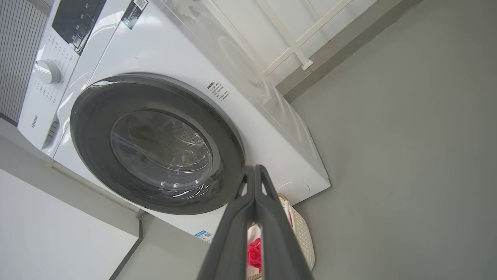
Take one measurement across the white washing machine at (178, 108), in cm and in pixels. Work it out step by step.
Physical size ~ 83.1 cm
Endpoints: (42, 35), (326, 187)
Size in the image = sqrt((326 - 42)**2 + (187 - 35)**2) = 322 px
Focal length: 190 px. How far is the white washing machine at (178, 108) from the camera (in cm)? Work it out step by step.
Depth = focal length * physical size / size in the image = 190 * 83.1 / 322 = 49.0 cm
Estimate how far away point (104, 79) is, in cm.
40.6
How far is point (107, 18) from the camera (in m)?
0.369
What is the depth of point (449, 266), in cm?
33.8
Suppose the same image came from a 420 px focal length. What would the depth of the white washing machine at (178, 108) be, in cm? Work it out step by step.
Depth = focal length * physical size / size in the image = 420 * 83.1 / 322 = 108.4 cm
